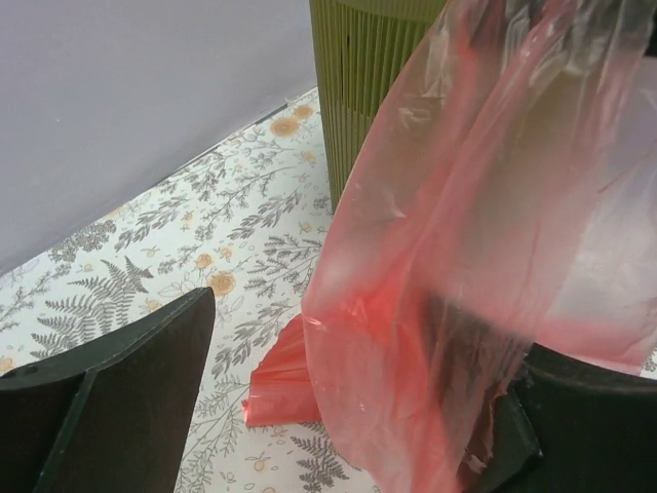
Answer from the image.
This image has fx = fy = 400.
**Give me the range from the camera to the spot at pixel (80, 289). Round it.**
approximately 45 cm

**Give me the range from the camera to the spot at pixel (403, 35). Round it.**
approximately 24 cm

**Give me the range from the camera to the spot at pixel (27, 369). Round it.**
approximately 8 cm

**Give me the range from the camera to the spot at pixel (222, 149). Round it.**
approximately 56 cm

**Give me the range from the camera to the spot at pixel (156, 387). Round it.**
approximately 10 cm

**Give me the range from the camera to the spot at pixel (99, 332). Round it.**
approximately 43 cm

